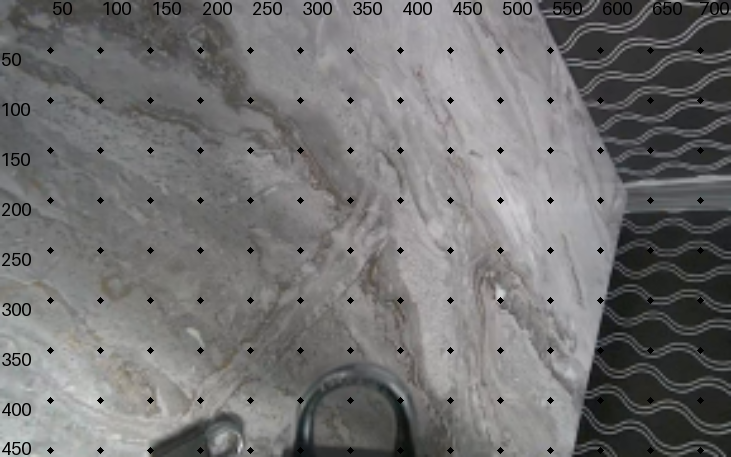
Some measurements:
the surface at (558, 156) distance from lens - 0.544 meters
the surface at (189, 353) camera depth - 0.233 meters
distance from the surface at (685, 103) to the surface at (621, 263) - 0.266 meters
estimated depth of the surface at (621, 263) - 0.738 meters
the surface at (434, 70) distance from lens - 0.377 meters
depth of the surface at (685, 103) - 0.588 meters
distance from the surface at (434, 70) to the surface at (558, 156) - 0.255 meters
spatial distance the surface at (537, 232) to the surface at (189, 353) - 0.420 meters
